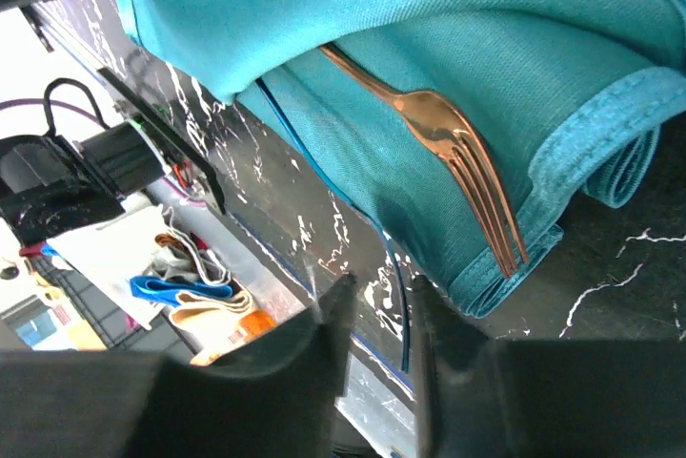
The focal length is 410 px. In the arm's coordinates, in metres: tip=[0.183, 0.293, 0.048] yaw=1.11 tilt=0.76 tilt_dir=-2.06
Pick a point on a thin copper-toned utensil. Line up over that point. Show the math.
Thin copper-toned utensil: pixel (438, 124)
Where the gripper would land: (412, 254)
Gap right in the picture: about 0.003 m
Gap up in the picture: about 0.055 m
Picture right, in the arm's axes = (cos(yaw), sin(yaw)) = (cos(1.11), sin(1.11)) = (0.445, 0.896)
Picture up, in the arm's axes = (-sin(yaw), cos(yaw)) = (-0.896, 0.445)
Move = gap right * picture right + gap up * picture up = 0.003 * (0.445, 0.896) + 0.055 * (-0.896, 0.445) = (-0.048, 0.027) m
Target = tip + move = (0.183, 0.293) + (-0.048, 0.027) = (0.135, 0.320) m
Distance to move = sqrt((-0.048)^2 + 0.027^2) = 0.055 m
Lined up already (within 0.02 m)? 0.055 >= 0.02, so no
